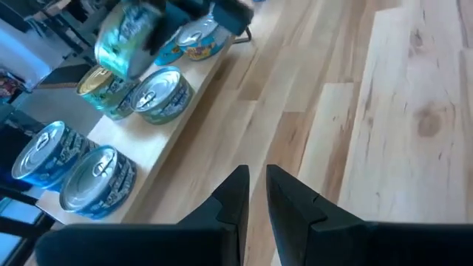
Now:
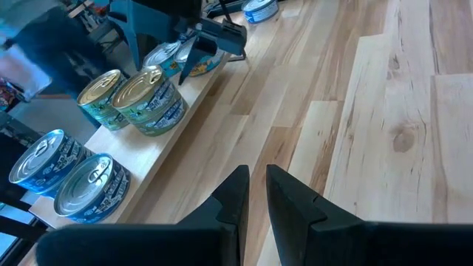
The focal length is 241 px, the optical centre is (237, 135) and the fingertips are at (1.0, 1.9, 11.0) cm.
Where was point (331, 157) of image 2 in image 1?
[349, 143]
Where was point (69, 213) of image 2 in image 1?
[75, 208]
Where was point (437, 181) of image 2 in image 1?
[469, 168]
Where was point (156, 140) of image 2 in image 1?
[162, 129]
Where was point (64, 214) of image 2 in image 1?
[70, 210]
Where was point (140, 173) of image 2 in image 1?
[147, 164]
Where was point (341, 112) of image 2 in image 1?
[359, 95]
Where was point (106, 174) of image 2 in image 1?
[111, 166]
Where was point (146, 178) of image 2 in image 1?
[153, 169]
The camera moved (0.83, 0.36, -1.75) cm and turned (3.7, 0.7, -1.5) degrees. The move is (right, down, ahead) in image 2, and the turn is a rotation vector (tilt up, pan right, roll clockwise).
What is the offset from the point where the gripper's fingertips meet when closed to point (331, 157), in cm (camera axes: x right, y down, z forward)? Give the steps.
In image 1: (349, 143)
Lens distortion: small
Corrected for the turn = (349, 143) rotated by (-3.7, -0.7, 1.5) degrees = (345, 161)
Parallax in x = 345 - 331 = 14 px
Pixels from centre = 345 - 237 = 108 px
Depth = (focal length * move right - pixels from centre * move ahead) / parallax = (241 * 0.83 - 108 * (-1.75)) / 14 = (200.03 - (-189)) / 14 = 389.03 / 14 = 27.8 cm
Right of the camera = (x - centre x) * depth / focal length = (331 - 237) * 27.8 / 241 = 10.8 cm
Down from the camera = (y - centre y) * depth / focal length = (157 - 135) * 27.8 / 241 = 2.5 cm
Offset = (right, down, depth) - fingertips = (10.8, 2.5, 27.8) - (1.0, 1.9, 11.0) = (9.8, 0.6, 16.8) cm
Would the fingertips close on that exact spot? no
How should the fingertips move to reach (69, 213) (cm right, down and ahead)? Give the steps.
In image 1: (75, 208)
Lens distortion: small
Corrected for the turn = (75, 208) rotated by (-3.7, -0.7, 1.5) degrees = (65, 222)
Parallax in y = 222 - 213 = 9 px, too small to triangulate
Depth ~ 26.6 cm
Right of the camera ~ -18.9 cm
Down from the camera ~ 8.7 cm
Offset = (right, down, depth) - fingertips = (-18.9, 8.7, 26.6) - (1.0, 1.9, 11.0) = (-19.9, 6.8, 15.6) cm
Would the fingertips close on that exact spot? no
